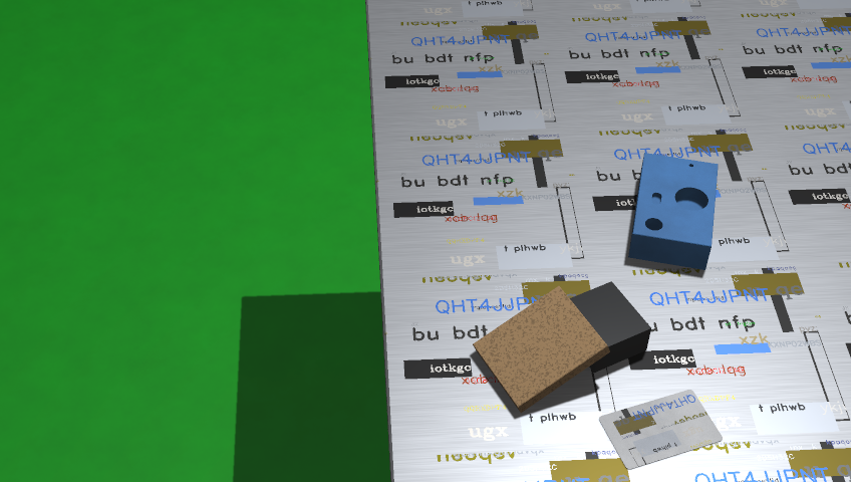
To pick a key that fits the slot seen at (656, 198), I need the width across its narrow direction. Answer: 0.3 inches
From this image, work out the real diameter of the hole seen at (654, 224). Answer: 0.6 inches
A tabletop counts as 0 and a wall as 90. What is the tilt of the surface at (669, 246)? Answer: 90 degrees
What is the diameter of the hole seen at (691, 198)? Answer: 1.2 inches
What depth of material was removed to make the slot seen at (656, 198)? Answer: 0.2 inches
